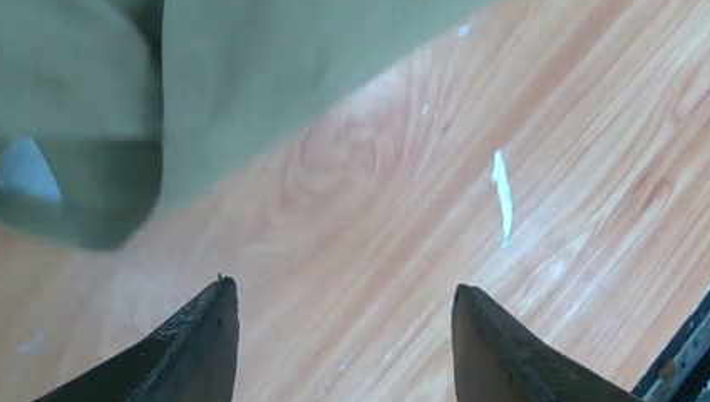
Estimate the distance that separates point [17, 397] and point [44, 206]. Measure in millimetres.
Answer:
51
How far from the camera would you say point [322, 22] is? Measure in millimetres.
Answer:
191
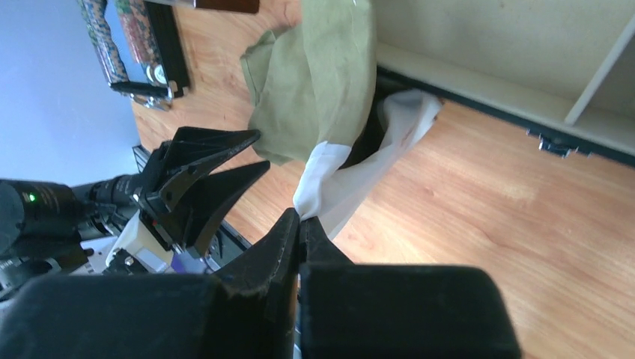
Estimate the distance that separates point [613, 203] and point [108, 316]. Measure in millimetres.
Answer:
244
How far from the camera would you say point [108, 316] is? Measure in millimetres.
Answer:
31
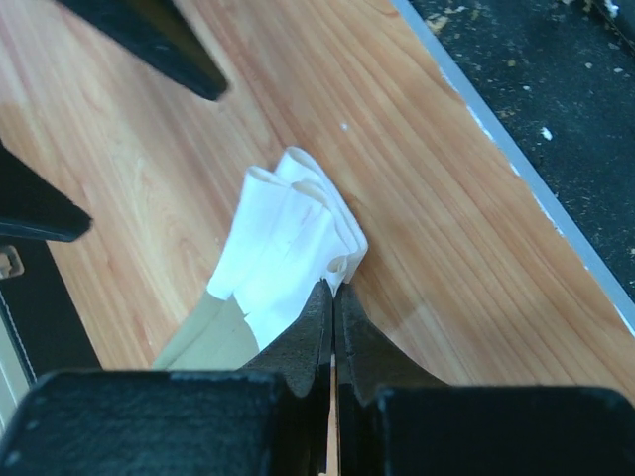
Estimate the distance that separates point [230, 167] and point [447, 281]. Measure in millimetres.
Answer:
116
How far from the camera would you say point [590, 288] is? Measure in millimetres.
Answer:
114
